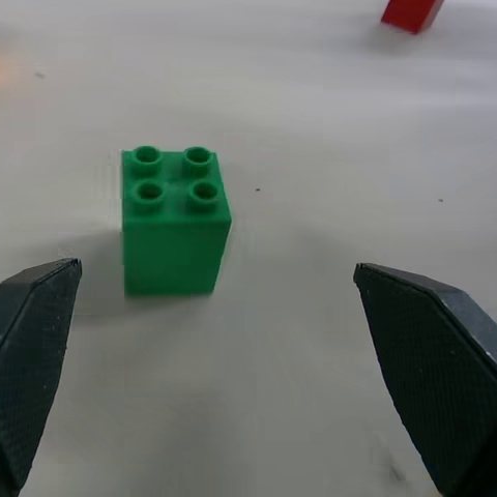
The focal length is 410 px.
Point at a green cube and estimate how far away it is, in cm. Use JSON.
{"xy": [173, 220], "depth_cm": 11.7}
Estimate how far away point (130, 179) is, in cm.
12.6
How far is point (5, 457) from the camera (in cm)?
6.2
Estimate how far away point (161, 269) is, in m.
0.131
